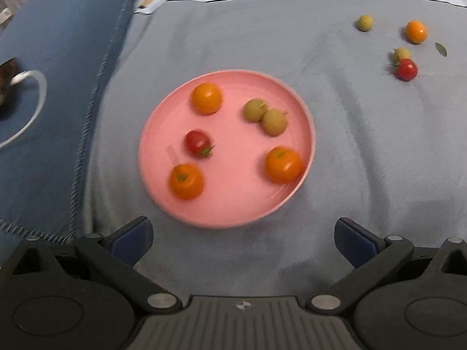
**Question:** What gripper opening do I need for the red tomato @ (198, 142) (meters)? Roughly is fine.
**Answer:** 0.04 m or so.

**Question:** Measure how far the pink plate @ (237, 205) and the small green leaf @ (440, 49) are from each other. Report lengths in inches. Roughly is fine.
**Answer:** approx 16 in

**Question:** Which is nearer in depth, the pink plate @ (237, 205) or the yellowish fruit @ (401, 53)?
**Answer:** Closer: the pink plate

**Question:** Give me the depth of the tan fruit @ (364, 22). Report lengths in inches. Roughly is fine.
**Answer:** That's 15 in.

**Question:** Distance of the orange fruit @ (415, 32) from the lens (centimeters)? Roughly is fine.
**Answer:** It's about 36 cm away.

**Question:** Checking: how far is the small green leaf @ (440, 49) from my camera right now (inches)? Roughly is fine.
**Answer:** Estimated at 14 in.

